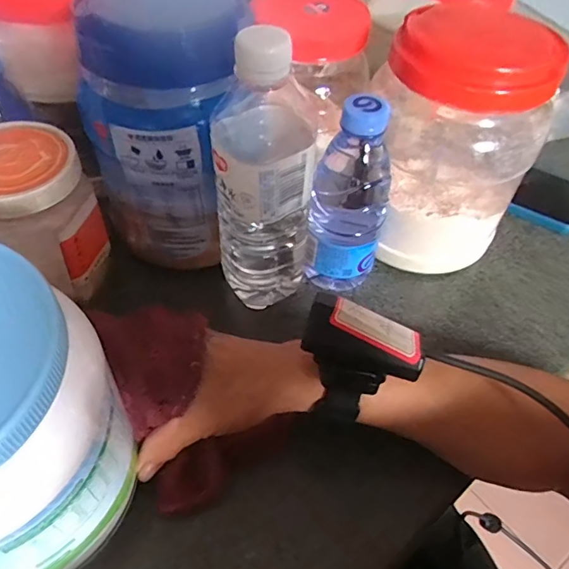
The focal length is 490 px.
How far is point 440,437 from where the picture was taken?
32.5 cm

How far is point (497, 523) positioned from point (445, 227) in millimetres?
355

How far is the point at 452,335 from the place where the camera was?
1.355ft

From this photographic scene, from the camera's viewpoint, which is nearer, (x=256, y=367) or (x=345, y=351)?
(x=345, y=351)

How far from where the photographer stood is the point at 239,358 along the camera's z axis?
316 millimetres

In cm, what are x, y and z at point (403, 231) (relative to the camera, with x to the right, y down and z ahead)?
(10.1, -4.4, 42.3)

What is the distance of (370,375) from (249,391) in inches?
2.91

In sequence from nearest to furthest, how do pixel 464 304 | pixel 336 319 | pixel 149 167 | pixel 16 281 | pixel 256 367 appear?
pixel 16 281
pixel 336 319
pixel 256 367
pixel 149 167
pixel 464 304

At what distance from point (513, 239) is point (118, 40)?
38.3cm

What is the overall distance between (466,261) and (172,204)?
0.26 m

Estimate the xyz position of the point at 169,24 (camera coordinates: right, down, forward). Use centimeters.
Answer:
(-7.7, -17.2, 33.3)

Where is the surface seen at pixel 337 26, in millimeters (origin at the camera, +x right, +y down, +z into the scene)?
(43, -206, 408)

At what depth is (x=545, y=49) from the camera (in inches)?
13.58

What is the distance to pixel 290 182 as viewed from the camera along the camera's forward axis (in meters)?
0.33

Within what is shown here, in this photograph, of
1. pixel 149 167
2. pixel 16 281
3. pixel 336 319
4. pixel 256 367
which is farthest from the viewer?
pixel 149 167

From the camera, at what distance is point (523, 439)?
31.6 centimetres

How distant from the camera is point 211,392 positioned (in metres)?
0.30

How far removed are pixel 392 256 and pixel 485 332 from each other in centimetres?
10.1

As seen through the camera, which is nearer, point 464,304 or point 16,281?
point 16,281

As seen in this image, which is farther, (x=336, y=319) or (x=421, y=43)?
(x=421, y=43)

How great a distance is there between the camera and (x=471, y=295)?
0.44m

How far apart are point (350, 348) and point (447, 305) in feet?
0.60

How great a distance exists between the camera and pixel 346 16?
0.41 meters
